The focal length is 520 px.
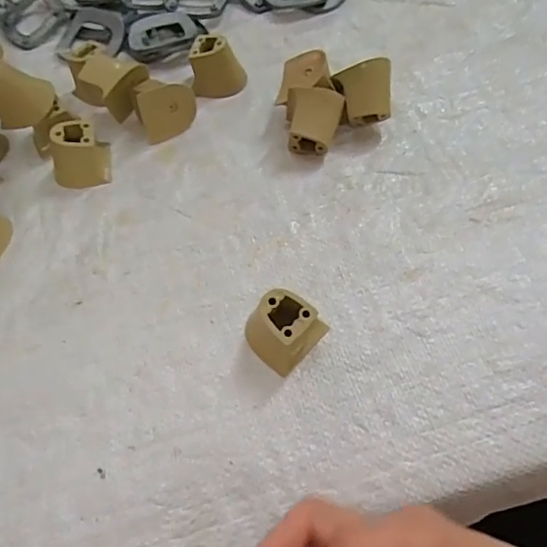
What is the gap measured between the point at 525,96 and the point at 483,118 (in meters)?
0.045

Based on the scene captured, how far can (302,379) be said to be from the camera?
1.036ft

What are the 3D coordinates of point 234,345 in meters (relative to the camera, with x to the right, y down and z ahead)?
(-0.025, 0.046, 0.330)

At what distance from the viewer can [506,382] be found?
0.306 metres

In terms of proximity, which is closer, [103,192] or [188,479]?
[188,479]

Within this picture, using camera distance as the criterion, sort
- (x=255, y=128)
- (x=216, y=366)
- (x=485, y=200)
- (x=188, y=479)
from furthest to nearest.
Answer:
(x=255, y=128), (x=485, y=200), (x=216, y=366), (x=188, y=479)

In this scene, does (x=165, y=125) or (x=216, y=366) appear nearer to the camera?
(x=216, y=366)

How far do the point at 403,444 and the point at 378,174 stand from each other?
197 mm

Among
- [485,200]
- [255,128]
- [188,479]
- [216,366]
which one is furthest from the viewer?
[255,128]

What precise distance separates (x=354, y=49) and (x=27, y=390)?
1.243 ft

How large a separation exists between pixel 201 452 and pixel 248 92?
298 millimetres

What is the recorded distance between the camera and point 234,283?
0.353m

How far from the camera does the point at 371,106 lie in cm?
39.7

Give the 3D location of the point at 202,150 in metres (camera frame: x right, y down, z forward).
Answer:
(-0.057, -0.098, 0.414)

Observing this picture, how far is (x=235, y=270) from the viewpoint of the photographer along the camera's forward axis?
14.07 inches

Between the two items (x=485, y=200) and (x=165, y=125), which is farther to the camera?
(x=165, y=125)

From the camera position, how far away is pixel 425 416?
0.300 metres

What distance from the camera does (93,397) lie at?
31.9 centimetres

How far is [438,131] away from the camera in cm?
40.8

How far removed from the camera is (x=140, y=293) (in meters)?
0.355

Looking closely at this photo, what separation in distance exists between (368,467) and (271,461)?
0.054m

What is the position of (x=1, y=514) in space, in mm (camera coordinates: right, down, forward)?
(-150, 133, 287)

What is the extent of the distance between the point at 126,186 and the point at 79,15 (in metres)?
0.219
